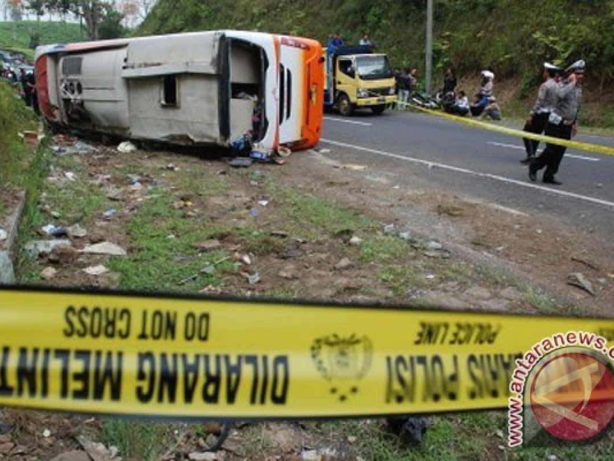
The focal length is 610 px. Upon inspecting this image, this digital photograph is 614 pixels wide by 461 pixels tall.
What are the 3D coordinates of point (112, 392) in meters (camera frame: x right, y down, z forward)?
(-0.68, 0.56, 2.11)

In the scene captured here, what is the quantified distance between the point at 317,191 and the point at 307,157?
285cm

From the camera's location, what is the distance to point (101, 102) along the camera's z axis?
11.5 metres

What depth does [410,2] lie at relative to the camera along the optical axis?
2694cm

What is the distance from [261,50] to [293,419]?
340 inches

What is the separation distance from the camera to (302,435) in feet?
9.48

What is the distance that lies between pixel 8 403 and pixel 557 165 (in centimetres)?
791

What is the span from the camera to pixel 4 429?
2.68m

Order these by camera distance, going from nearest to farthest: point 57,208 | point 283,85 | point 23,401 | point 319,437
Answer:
1. point 23,401
2. point 319,437
3. point 57,208
4. point 283,85

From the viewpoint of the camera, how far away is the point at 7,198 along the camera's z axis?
19.3 feet

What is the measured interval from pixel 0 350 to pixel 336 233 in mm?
4110

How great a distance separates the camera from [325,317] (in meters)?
2.28

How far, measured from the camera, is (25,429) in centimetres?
274

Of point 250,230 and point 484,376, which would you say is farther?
point 250,230

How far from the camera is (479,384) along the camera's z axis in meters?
2.41

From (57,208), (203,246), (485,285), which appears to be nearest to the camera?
(485,285)

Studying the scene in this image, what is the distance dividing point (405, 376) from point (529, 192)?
636cm

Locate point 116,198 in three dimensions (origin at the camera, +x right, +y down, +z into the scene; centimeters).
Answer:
(-239, -40, 759)

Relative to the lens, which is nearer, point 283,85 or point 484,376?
point 484,376

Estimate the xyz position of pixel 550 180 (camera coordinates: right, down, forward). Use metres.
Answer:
(3.40, -0.69, 8.55)

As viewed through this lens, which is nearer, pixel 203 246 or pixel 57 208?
pixel 203 246

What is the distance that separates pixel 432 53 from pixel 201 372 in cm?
2468

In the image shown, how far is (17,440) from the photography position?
2667mm
